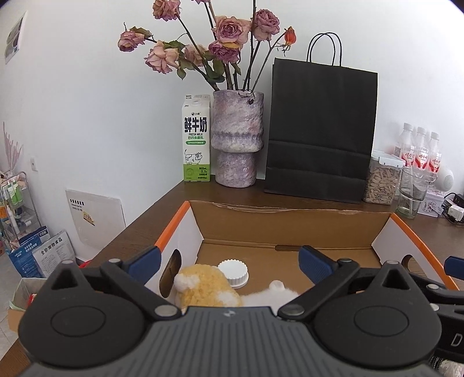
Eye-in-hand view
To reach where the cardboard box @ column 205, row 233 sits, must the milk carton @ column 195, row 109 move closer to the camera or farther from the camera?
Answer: Closer.
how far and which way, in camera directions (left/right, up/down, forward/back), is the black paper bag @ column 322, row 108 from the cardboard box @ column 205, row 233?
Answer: 0.25 m right; 0.26 m up; 0.11 m forward.
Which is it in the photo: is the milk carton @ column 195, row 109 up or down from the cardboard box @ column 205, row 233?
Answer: Up.
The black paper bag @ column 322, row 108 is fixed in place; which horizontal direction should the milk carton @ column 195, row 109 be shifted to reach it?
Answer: Right.
